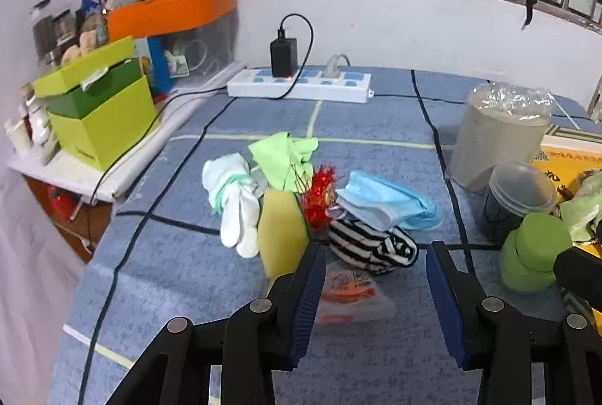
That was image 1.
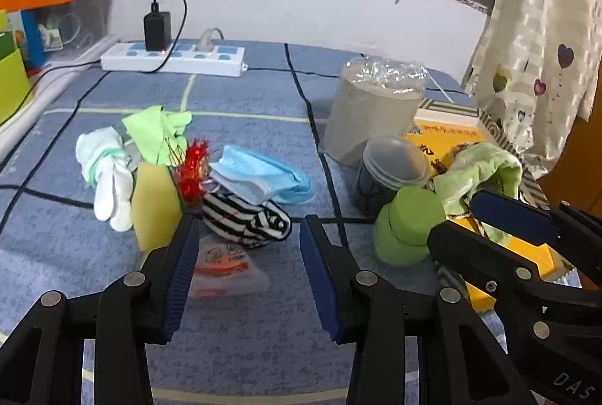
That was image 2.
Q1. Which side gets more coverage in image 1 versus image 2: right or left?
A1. left

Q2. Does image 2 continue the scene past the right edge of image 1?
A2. yes

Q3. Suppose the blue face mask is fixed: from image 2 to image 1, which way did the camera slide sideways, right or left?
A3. left

